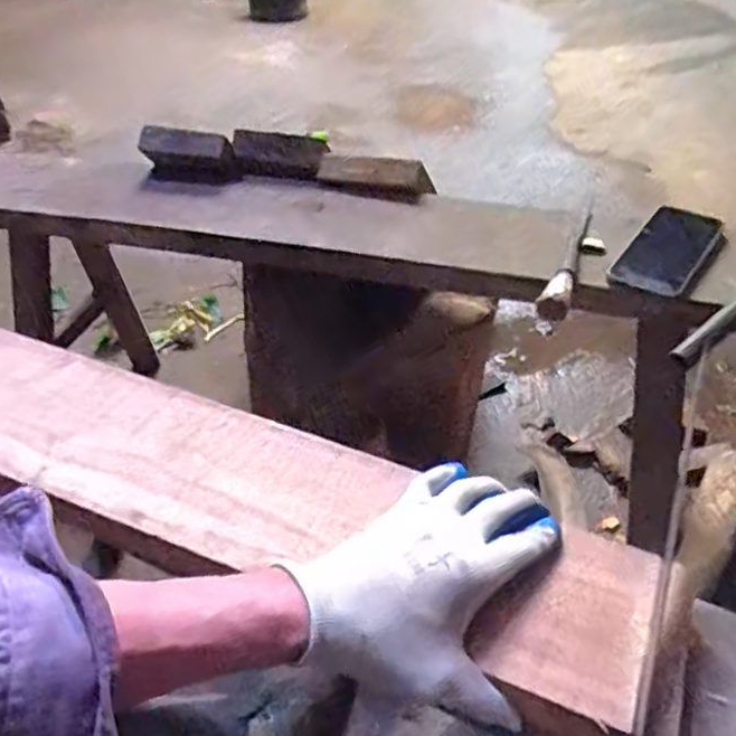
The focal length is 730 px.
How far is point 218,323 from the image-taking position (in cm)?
150.1

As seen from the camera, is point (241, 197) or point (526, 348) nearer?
point (241, 197)

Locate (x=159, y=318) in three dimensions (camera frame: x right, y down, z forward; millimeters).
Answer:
(-448, -107, 1564)

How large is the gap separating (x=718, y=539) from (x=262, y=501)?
0.755 m

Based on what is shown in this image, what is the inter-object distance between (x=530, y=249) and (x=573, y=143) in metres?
1.601

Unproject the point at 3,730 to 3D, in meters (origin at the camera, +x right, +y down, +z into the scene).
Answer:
(-0.146, 0.146, 0.293)

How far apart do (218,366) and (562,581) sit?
3.684ft

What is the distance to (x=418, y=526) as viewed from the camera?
17.53 inches

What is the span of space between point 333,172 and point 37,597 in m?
0.722

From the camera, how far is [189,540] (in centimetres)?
49.1

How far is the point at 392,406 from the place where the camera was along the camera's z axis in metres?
1.021

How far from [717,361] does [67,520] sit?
1241 mm

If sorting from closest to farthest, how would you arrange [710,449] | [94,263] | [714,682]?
[714,682] < [710,449] < [94,263]

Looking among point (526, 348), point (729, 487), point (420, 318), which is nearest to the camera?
point (420, 318)

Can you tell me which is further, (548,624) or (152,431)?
(152,431)

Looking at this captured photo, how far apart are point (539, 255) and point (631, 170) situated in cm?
135.5

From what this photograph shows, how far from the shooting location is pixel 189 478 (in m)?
0.532

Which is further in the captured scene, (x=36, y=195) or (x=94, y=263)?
(x=94, y=263)

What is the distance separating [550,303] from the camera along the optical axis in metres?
0.719

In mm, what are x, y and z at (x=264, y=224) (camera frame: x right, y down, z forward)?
(-126, -175, 884)

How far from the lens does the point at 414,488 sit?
48.5cm

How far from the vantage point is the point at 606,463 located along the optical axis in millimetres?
1199

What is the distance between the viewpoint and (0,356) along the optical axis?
653 mm
